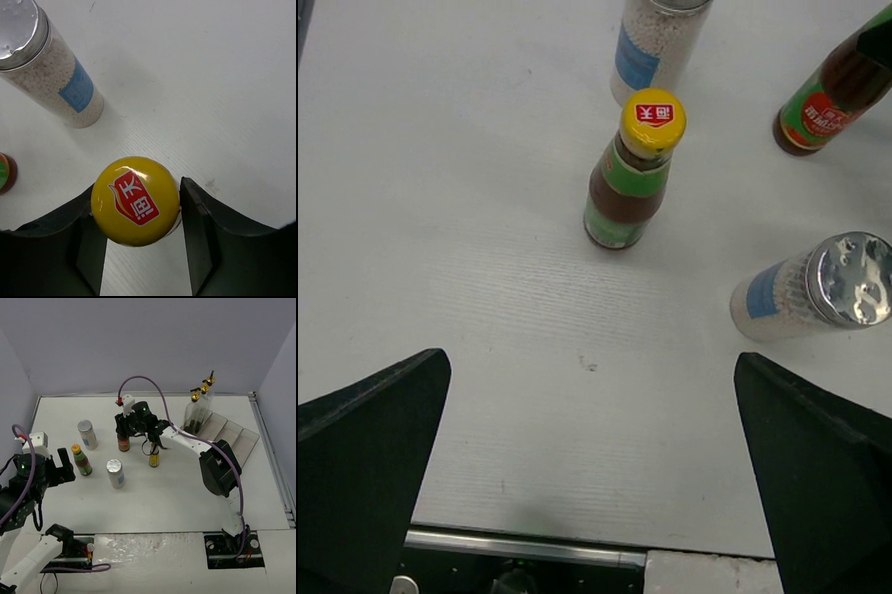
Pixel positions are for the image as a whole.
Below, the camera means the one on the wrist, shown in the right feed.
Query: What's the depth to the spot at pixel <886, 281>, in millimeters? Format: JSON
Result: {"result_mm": 274}
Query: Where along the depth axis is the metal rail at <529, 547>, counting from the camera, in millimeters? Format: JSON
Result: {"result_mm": 381}
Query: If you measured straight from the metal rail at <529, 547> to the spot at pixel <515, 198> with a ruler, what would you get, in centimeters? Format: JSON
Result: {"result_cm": 28.6}
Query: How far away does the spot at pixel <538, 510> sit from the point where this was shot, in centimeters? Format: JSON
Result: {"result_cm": 38.4}
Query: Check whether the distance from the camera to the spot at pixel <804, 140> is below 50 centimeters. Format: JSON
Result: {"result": true}
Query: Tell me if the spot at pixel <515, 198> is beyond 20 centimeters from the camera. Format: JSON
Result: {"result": true}
